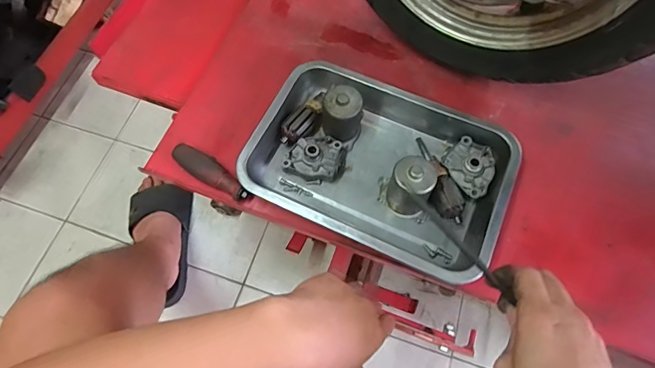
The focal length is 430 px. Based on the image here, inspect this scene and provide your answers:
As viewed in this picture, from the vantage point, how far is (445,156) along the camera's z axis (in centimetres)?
54.7

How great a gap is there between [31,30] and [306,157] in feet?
2.689

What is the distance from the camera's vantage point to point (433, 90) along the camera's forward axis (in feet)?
2.002

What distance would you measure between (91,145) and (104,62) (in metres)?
0.387

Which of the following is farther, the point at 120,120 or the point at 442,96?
the point at 120,120

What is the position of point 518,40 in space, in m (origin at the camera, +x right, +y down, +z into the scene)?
(0.230, -0.173, 0.513)

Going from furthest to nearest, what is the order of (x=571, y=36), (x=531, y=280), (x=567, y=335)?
(x=571, y=36) → (x=531, y=280) → (x=567, y=335)

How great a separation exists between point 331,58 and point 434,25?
156 millimetres

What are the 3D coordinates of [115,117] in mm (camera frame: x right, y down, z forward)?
(-484, -153, 964)

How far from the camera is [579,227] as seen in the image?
0.533 meters

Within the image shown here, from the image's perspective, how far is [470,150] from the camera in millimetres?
548

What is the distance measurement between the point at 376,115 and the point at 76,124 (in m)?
0.761

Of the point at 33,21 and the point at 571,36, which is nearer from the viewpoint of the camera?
the point at 571,36

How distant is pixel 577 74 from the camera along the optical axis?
1.622 feet

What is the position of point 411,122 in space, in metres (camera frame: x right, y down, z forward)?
(0.115, -0.087, 0.595)

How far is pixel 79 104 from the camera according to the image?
99.1 cm

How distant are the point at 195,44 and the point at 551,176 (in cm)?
53.5

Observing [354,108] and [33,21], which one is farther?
[33,21]

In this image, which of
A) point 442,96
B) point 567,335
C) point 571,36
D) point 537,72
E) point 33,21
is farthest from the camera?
point 33,21

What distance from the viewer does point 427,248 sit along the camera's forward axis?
52.2 cm

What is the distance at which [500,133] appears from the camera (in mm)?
535

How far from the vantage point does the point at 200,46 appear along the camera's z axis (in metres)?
0.644

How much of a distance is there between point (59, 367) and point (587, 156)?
60.5cm
